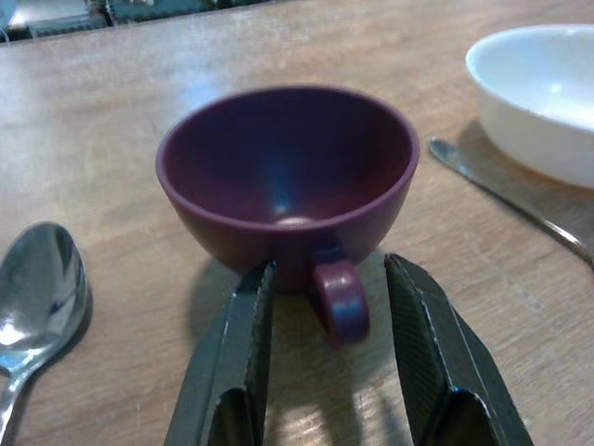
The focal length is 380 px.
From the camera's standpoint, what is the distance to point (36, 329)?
0.149 m

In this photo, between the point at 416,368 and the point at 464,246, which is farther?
the point at 464,246

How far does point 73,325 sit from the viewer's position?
0.155 metres

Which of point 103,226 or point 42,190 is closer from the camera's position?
point 103,226

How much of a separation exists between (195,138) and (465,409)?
138 millimetres

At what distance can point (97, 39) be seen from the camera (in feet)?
1.476

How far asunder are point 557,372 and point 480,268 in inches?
2.01

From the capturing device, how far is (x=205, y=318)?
0.162 metres

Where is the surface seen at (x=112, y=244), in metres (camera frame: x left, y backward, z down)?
(0.097, -0.197, 0.013)

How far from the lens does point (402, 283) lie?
0.093 meters

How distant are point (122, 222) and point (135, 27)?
386mm

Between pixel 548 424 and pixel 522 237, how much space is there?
91mm

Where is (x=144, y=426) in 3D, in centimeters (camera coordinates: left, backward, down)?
(5.4, -13.1, 7.2)

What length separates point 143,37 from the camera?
44.8 cm

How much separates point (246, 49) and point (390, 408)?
1.243 ft

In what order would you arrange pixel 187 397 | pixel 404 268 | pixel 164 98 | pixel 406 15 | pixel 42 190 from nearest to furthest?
pixel 187 397, pixel 404 268, pixel 42 190, pixel 164 98, pixel 406 15

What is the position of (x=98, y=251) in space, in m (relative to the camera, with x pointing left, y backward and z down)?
(0.103, -0.194, 0.016)

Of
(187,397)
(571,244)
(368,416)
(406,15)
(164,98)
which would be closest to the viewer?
(187,397)

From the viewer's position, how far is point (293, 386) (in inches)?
5.47

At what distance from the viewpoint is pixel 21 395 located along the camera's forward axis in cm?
14.1

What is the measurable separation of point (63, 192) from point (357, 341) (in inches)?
8.30

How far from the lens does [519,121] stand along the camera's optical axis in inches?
7.62

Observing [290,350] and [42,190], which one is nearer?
[290,350]
